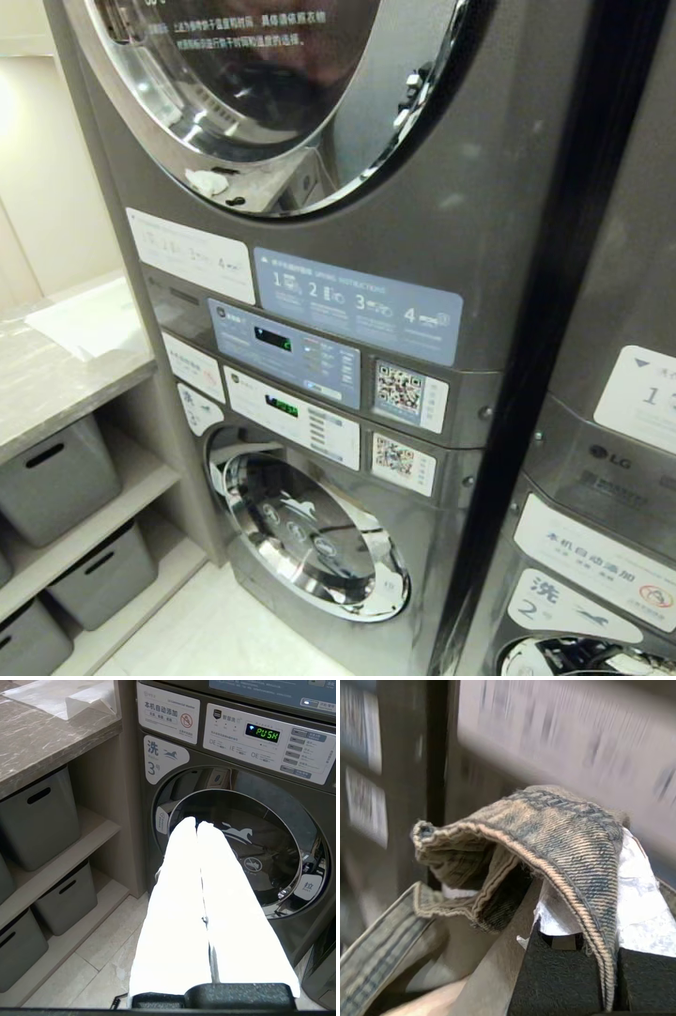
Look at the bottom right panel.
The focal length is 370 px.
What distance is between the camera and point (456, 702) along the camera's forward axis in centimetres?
37.8

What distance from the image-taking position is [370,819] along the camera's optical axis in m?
0.625

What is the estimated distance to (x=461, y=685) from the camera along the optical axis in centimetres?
36.2

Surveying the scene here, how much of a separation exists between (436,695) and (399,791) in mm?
150

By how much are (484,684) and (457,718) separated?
56 mm

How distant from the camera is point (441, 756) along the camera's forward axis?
516 millimetres

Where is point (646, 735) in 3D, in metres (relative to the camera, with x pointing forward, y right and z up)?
(0.250, 0.097, 0.079)

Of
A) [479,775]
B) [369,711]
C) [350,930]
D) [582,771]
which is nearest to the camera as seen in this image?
[582,771]

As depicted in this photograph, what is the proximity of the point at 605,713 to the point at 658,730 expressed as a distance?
4.3 centimetres

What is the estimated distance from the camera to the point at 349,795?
0.632m

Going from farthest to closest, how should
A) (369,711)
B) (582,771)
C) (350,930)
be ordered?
(350,930) > (369,711) > (582,771)

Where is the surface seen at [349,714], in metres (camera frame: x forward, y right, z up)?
(0.530, -0.208, 0.178)

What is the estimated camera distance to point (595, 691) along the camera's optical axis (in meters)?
0.264

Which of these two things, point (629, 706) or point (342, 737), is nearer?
point (629, 706)

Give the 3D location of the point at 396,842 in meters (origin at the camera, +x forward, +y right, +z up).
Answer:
(0.606, -0.168, 0.009)

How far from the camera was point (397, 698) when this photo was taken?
46.8 centimetres

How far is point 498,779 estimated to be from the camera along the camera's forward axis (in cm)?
37.3

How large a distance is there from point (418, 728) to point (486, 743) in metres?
0.159

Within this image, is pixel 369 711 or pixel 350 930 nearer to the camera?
pixel 369 711

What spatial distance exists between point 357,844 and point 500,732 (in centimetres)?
43.8

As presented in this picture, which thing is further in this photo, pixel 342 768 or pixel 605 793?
pixel 342 768

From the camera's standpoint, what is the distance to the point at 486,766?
37.9cm

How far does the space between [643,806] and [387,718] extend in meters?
0.354
